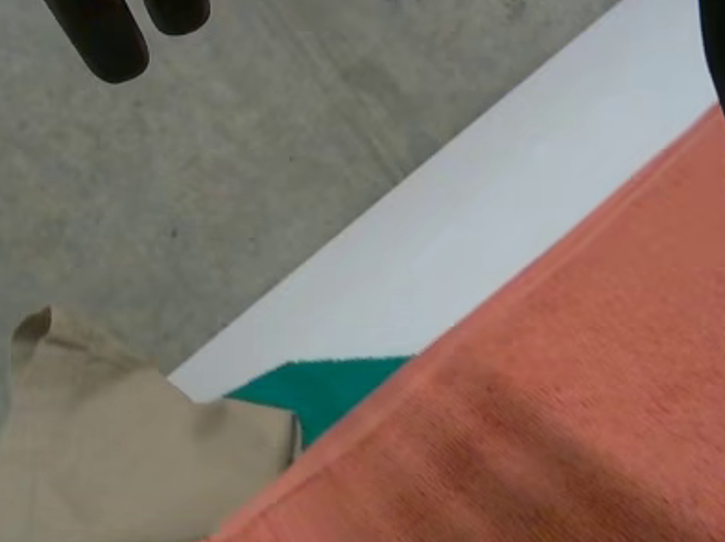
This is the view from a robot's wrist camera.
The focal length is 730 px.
<question>Checking: how far is the point at (321,159) from my camera right now, in cm? A rough figure will do.</question>
<answer>70 centimeters.</answer>
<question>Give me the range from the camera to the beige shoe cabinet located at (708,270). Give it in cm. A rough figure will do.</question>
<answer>Not found.</answer>
<question>How far does the camera sit from the point at (436,179), in cm? A rough figure will do.</question>
<answer>66 centimeters.</answer>
